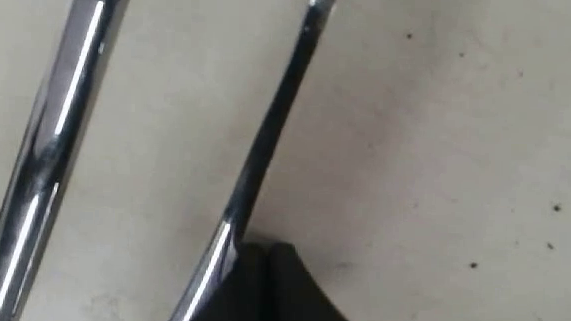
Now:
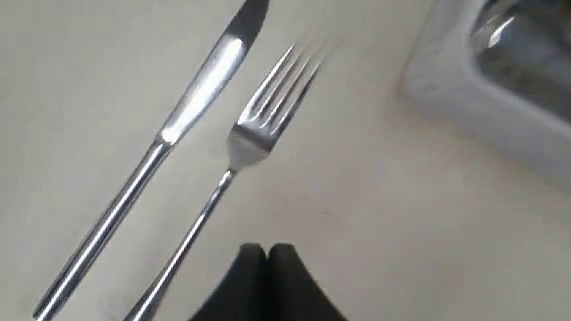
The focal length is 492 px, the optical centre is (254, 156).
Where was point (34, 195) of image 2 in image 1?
out of view
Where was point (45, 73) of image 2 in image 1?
out of view
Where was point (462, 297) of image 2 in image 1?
out of view
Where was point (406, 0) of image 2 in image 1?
out of view
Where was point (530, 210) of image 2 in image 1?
out of view
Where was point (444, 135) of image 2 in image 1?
out of view
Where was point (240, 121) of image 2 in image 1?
out of view
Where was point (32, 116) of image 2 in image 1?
out of view
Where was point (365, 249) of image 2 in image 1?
out of view
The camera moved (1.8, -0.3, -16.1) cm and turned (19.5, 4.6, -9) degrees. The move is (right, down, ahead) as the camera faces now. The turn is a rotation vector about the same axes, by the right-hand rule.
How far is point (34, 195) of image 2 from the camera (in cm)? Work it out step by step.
Same point in image 1: out of view, so can't triangulate
Depth by eye: about 26.7 cm
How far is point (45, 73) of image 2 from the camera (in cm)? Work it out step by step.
Same point in image 1: out of view, so can't triangulate
Depth by eye: about 26.7 cm
